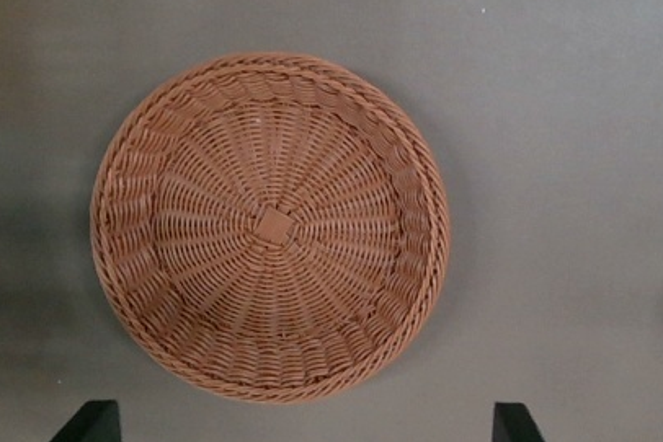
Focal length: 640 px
To center the gripper on the reddish-brown wicker basket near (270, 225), go left or right? left
Along the approach direction, how far is the reddish-brown wicker basket past the fingertips? 39.1 centimeters
